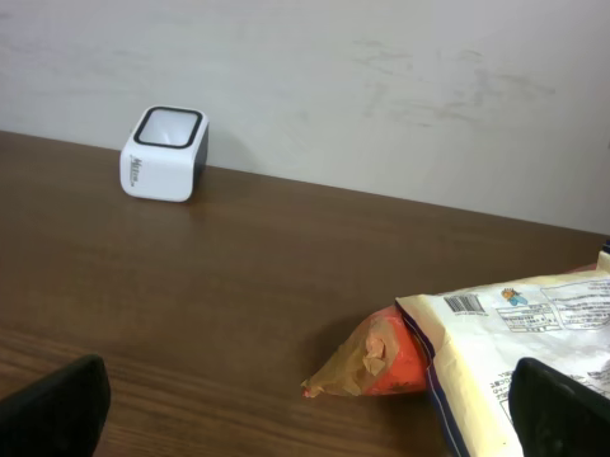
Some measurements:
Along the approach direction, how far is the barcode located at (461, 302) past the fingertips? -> Around 0.151 meters forward.
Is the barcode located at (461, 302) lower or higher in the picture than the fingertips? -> In the picture, the barcode located at (461, 302) appears higher than the fingertips.
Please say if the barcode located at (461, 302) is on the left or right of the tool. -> right
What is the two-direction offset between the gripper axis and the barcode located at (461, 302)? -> Move 0.099 meters right and 0.084 meters down.
